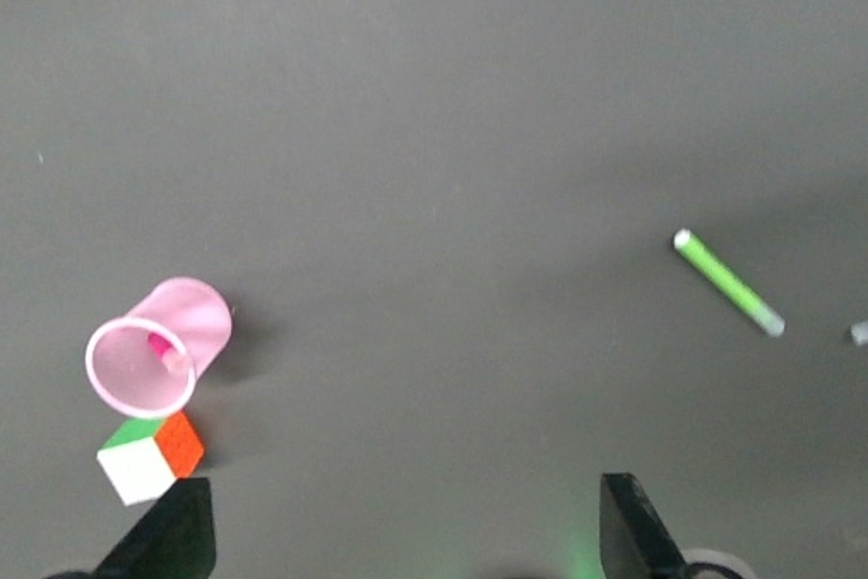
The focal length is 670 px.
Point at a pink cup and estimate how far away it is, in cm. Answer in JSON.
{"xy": [149, 353], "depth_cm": 58.0}
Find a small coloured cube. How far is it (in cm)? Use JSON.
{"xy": [149, 454], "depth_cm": 60.7}
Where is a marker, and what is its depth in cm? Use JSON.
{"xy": [694, 250], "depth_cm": 56.4}
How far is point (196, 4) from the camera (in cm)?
52.8
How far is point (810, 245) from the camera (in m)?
0.567
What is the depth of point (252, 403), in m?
0.656
